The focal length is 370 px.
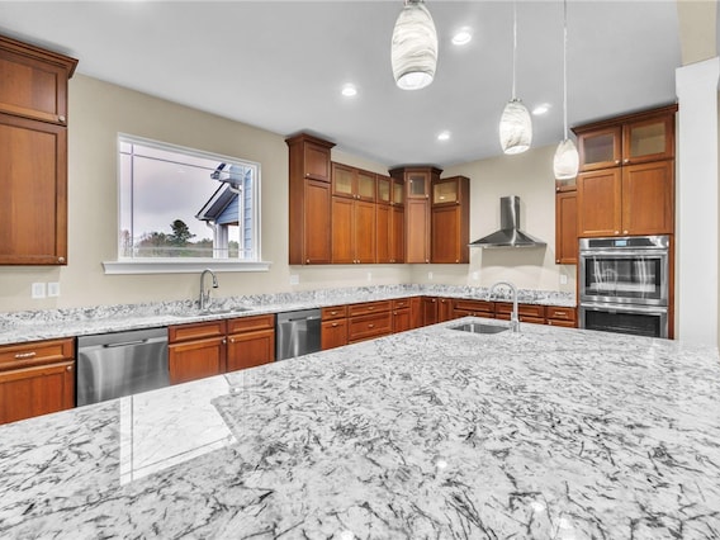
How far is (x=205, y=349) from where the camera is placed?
3.02 m

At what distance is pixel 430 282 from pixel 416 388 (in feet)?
16.3

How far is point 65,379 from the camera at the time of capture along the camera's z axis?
2286 millimetres

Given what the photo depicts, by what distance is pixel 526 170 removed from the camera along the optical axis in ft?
16.6

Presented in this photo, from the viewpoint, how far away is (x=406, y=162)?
18.3ft

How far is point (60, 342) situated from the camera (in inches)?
89.3

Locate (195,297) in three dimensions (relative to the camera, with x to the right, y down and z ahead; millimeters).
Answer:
(-1577, 262, 3475)

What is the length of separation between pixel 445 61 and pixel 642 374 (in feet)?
7.78

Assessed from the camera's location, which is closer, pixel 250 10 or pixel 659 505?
pixel 659 505

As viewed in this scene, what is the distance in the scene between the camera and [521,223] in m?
5.09

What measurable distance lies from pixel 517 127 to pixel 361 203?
3.53 meters

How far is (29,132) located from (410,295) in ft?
14.6

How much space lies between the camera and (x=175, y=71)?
9.15 feet

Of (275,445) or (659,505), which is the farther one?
(275,445)

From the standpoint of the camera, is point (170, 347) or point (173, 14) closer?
point (173, 14)

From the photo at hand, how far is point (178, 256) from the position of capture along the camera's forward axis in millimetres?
3427

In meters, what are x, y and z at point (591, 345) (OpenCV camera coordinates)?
(1.14, 0.37, 1.89)

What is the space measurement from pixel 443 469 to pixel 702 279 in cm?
297

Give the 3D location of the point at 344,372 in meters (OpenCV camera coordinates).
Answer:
(-0.06, 0.38, 1.36)

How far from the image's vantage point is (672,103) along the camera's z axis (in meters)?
3.56

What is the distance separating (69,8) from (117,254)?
5.58 feet

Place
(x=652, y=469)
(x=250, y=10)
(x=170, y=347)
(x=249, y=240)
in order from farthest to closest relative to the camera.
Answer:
1. (x=249, y=240)
2. (x=170, y=347)
3. (x=250, y=10)
4. (x=652, y=469)

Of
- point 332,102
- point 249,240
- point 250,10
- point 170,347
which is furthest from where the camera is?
point 249,240
